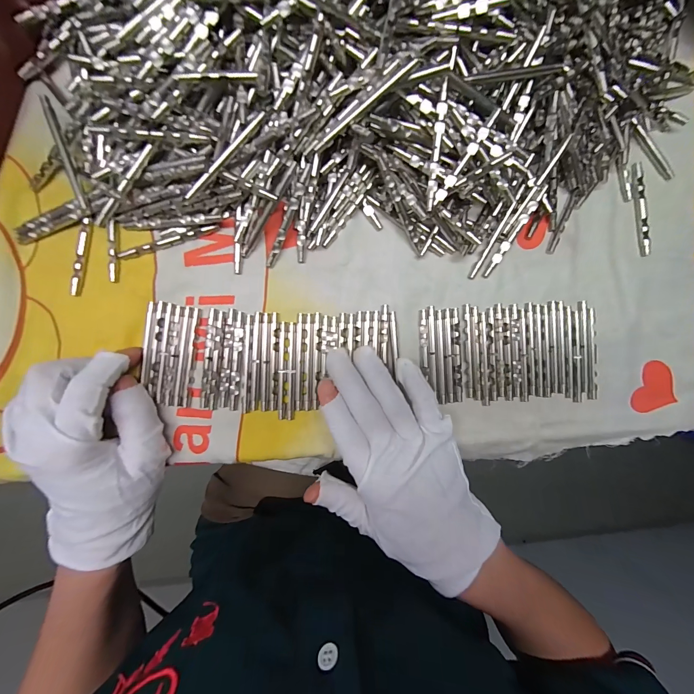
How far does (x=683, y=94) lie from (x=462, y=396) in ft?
0.92

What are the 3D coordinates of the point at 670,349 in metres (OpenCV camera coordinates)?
(0.248, 0.002, 0.237)

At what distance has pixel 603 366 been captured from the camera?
0.23 m

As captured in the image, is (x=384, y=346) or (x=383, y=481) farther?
(x=384, y=346)

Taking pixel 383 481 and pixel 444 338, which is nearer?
pixel 383 481

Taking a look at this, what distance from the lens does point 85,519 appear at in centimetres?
18.4

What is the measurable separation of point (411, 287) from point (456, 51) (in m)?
0.14

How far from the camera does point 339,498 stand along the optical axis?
0.667 feet

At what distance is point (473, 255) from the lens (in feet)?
0.74

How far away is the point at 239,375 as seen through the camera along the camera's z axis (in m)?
0.22

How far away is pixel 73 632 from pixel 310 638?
0.565ft

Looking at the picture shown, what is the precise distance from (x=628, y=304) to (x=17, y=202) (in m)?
0.43

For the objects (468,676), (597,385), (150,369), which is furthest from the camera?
(597,385)

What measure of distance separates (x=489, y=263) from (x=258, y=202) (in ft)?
0.55

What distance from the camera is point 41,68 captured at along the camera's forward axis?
0.20m

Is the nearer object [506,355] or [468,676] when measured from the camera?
[468,676]

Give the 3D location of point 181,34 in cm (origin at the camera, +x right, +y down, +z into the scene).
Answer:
(-9.2, -17.3, 17.2)

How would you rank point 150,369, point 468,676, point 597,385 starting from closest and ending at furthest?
point 468,676, point 150,369, point 597,385

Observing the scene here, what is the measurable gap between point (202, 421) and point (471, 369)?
0.646ft

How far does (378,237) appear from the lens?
222 mm

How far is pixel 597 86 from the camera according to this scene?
19.3 cm

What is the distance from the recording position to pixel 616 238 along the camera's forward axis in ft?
0.77

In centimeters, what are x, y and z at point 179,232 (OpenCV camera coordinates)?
(-11.5, -7.8, 21.2)
